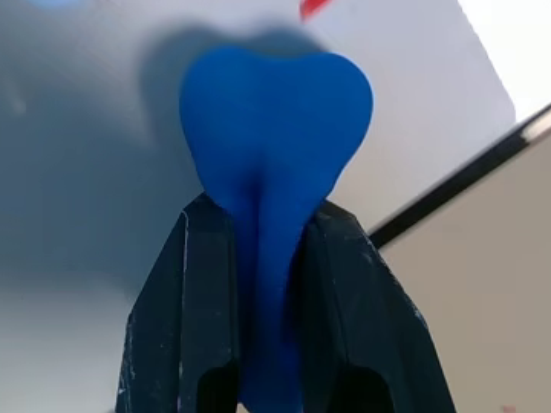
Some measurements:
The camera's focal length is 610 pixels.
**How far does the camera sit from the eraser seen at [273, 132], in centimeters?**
10.6 cm

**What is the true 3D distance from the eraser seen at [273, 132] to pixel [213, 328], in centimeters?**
3.8 cm

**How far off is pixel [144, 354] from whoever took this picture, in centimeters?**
7.9 cm

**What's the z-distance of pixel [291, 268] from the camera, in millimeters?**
109 mm

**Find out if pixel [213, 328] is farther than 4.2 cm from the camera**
Yes

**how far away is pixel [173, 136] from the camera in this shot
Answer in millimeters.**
137 mm

